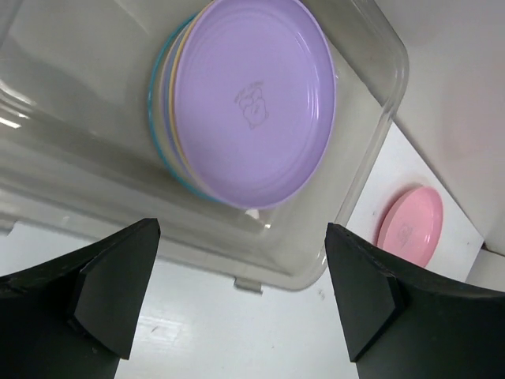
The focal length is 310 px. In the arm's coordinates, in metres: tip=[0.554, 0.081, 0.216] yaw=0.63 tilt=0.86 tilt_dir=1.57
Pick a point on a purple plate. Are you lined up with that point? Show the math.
Purple plate: pixel (255, 91)
Going straight down, the gripper lands at: (136, 171)
Gap right in the image ≈ 0.100 m
Gap up in the image ≈ 0.077 m
Image right, in the arm's axes = (cos(yaw), sin(yaw)) = (cos(0.63), sin(0.63)) = (0.808, 0.589)
Image up, in the arm's axes = (-sin(yaw), cos(yaw)) = (-0.589, 0.808)
Move = gap right × image right + gap up × image up = 0.100 × (0.808, 0.589) + 0.077 × (-0.589, 0.808) = (0.035, 0.121) m
New position = tip + move = (0.554, 0.081) + (0.035, 0.121) = (0.589, 0.202) m
Length of the move = √(0.035² + 0.121²) = 0.126 m
Lined up (within 0.02 m)? 0.126 ≥ 0.02, so no
